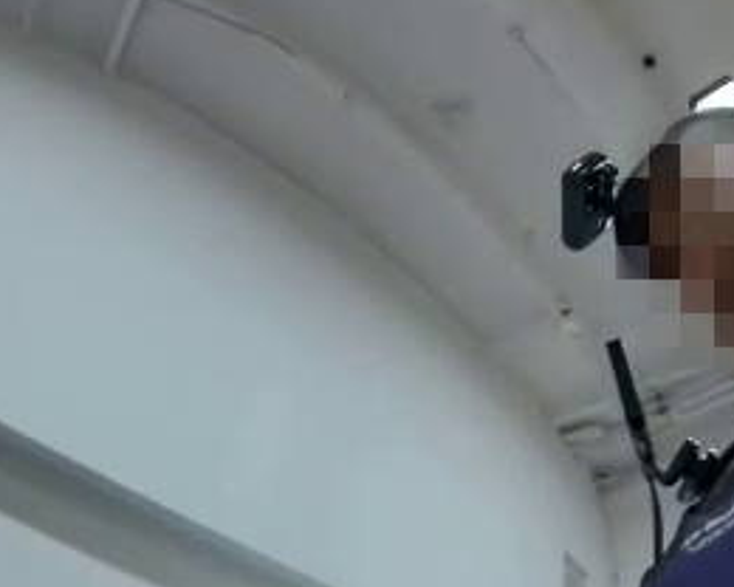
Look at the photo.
### Which of pixel (410, 100) and pixel (139, 198) is at the greater distance from the camera?
Pixel (410, 100).

### Which of pixel (139, 472) and pixel (574, 534) is at the greater distance from the camera?
Pixel (574, 534).

### Which of pixel (43, 356) and pixel (69, 77) is at the greater distance from the camera?
Pixel (69, 77).

### What's the z-distance of pixel (142, 546) from the camera?
2.9 feet.

### Any idea how far pixel (142, 546) is from pixel (139, 472)?
0.8 feet.

### How far is pixel (43, 356) to pixel (69, 77)?
4.8 feet.

